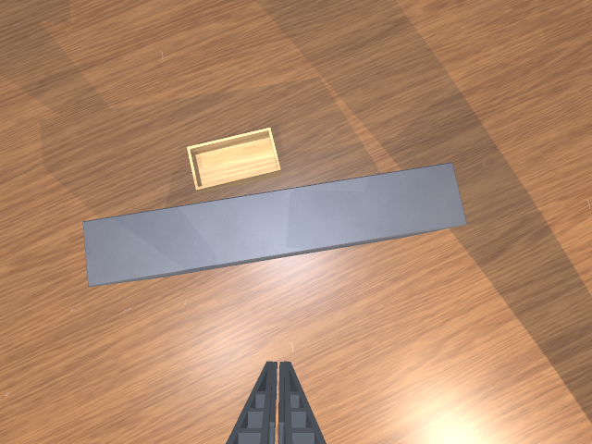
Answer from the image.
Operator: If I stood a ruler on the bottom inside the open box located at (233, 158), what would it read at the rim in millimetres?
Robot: 17
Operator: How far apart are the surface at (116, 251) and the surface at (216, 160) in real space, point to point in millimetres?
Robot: 150
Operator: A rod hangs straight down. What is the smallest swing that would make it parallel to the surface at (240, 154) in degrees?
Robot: 90
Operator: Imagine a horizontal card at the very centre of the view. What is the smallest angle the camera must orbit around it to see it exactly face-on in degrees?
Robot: 7
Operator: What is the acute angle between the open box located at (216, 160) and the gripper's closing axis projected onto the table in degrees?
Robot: 15
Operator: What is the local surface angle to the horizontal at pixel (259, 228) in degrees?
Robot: 0
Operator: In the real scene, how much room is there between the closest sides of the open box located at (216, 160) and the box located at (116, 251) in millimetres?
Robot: 34
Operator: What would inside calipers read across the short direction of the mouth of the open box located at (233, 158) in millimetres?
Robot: 39
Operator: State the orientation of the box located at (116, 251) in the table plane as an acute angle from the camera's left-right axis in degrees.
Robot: 9
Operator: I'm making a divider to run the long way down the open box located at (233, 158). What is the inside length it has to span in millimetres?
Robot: 78
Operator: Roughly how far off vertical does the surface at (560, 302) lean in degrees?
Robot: 90
